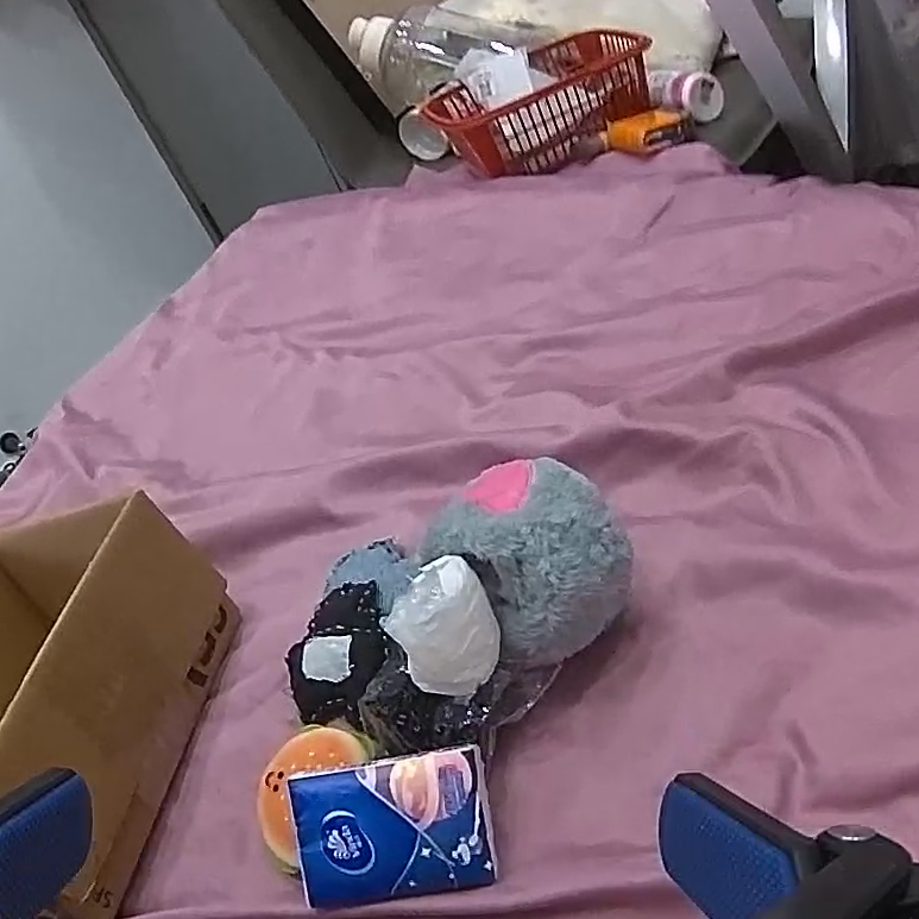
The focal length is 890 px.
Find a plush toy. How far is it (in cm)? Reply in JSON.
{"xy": [548, 549], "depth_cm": 31.4}
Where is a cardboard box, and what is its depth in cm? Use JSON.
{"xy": [80, 641], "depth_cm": 37.6}
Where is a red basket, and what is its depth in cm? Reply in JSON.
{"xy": [600, 88], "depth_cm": 68.4}
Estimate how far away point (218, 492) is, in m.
0.552
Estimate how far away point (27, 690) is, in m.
0.347
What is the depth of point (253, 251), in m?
0.807
